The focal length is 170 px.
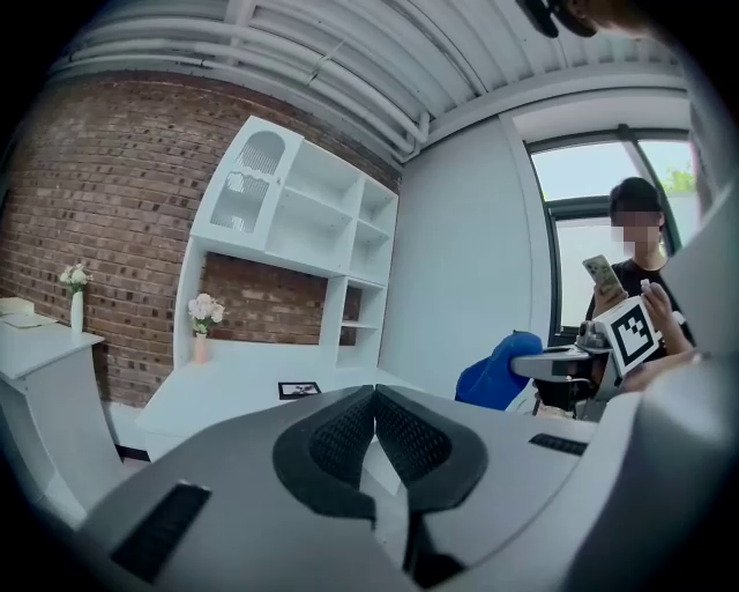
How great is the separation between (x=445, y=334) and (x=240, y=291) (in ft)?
4.149

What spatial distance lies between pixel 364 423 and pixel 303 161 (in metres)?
1.222

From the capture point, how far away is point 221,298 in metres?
0.764

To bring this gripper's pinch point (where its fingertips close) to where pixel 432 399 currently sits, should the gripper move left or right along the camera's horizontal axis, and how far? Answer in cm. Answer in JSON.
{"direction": "right", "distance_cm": 2.4}

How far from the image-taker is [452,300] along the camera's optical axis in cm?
109.0

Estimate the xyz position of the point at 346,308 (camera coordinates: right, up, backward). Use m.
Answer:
(-0.203, -0.074, -1.271)

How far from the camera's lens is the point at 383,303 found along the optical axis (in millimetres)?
1089

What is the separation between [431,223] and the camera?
1295mm

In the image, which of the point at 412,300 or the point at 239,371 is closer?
the point at 239,371

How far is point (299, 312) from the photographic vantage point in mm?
1056

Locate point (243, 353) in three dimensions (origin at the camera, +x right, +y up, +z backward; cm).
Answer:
(-68.9, -28.9, -76.8)

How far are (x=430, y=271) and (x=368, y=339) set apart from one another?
25.99 inches

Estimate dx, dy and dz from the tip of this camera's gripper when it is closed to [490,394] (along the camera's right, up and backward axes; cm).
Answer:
(15.9, -8.6, -9.6)

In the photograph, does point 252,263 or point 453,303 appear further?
point 453,303

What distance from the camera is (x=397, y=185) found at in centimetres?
161.7

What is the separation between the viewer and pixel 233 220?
55.5 centimetres

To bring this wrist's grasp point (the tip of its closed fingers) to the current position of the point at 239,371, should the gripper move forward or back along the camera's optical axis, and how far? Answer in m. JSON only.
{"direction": "forward", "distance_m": 0.497}

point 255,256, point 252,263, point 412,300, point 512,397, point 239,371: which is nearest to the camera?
point 512,397

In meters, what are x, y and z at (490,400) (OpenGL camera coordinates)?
(0.168, -0.150, -0.206)

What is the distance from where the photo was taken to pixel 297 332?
41.15 inches

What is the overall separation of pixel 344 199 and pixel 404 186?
86.7 centimetres

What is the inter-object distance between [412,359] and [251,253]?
120.4cm

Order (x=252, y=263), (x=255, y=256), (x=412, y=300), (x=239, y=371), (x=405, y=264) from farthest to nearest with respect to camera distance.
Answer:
(x=405, y=264) → (x=412, y=300) → (x=252, y=263) → (x=255, y=256) → (x=239, y=371)

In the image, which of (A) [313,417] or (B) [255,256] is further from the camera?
(B) [255,256]

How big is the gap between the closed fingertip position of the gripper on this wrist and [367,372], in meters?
0.902

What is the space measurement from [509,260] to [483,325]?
1.330 feet

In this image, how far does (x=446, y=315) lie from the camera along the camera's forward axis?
1.107 m
